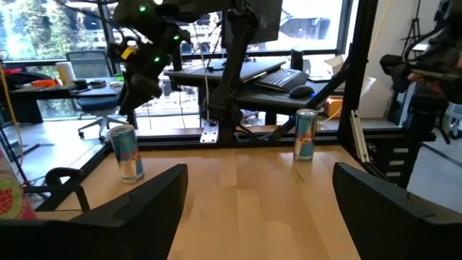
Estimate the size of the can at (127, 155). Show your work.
Physical span ≈ 13.8 cm
Edges: (120, 125), (133, 182)
Apparent span = √((133 - 120)² + (182 - 125)²) = 58 px
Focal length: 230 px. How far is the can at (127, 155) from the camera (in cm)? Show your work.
Depth = focal length × physical span / apparent span = 230 × 13.8 / 58 = 54.7 cm
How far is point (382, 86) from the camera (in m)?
3.20
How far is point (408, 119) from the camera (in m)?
0.73
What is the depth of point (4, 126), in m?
2.64
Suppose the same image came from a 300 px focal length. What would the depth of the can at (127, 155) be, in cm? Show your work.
Depth = focal length × physical span / apparent span = 300 × 13.8 / 58 = 71.4 cm
